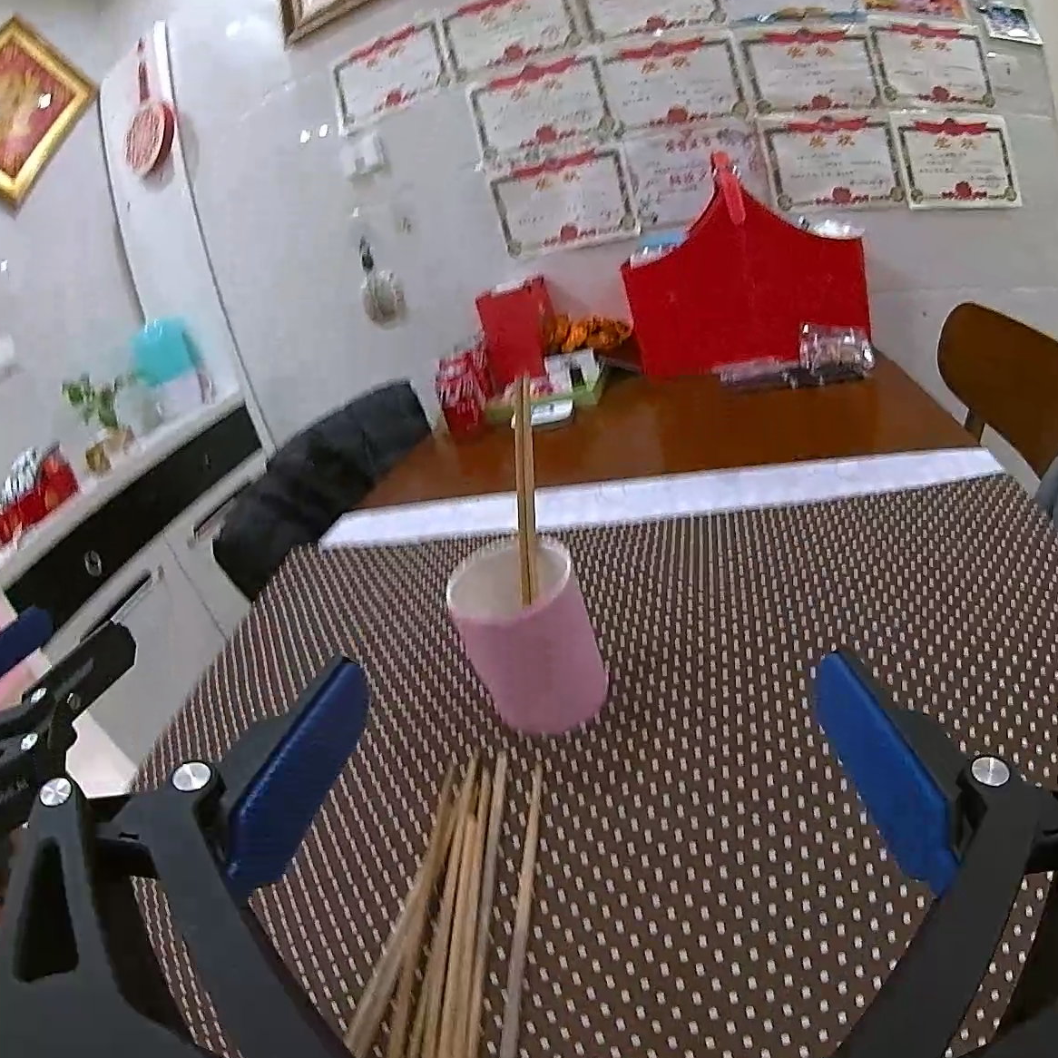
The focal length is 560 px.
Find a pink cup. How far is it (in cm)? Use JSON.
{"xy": [535, 658], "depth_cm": 31.7}
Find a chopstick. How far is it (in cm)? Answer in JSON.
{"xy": [531, 837], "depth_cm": 28.1}
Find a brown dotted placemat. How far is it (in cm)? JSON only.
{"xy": [722, 907], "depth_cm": 22.1}
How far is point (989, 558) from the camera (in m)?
0.377
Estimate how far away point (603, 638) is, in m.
0.425
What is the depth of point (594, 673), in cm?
35.5
